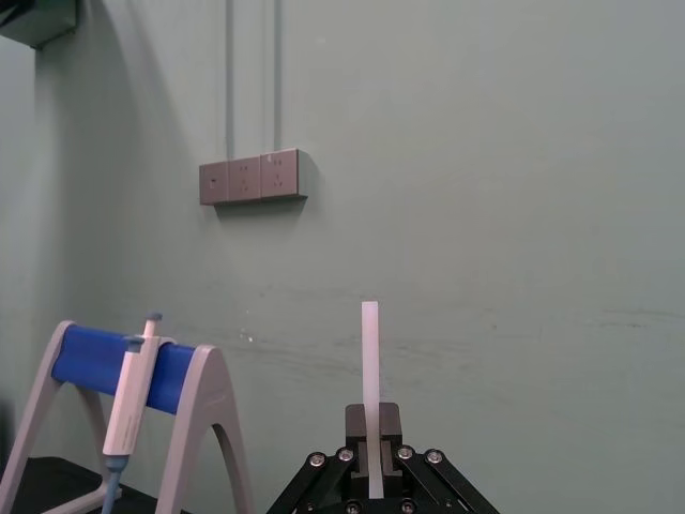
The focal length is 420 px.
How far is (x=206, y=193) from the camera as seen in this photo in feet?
2.942

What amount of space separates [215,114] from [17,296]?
996 millimetres

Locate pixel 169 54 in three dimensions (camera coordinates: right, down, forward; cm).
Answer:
(-42.6, -50.5, 100.6)

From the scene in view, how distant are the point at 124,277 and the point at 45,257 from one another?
39.7 centimetres

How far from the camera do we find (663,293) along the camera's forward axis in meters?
0.549

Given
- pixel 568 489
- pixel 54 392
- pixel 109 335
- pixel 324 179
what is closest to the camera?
pixel 109 335

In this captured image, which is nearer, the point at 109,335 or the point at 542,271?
the point at 109,335

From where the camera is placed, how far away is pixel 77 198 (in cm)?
119.5

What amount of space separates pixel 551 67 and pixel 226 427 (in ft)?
2.134

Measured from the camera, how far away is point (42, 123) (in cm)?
128.8

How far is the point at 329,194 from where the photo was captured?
2.600ft

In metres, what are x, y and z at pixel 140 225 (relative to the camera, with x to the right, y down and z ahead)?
(-0.519, -0.097, 1.058)

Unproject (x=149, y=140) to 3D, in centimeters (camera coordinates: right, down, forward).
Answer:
(-49.1, -30.7, 104.3)

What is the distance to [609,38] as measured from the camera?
576 mm

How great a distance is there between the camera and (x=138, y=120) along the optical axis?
1064 mm

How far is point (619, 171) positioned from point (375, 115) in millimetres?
392

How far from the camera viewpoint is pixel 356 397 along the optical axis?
0.763 metres

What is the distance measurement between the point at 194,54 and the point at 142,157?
285 mm

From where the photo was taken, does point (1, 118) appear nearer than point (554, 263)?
No

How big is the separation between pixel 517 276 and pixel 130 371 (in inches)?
20.87

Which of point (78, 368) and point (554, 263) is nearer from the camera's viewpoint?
point (78, 368)

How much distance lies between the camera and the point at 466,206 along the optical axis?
671mm

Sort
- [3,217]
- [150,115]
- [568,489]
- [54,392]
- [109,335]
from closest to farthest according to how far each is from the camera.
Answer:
[109,335], [54,392], [568,489], [150,115], [3,217]
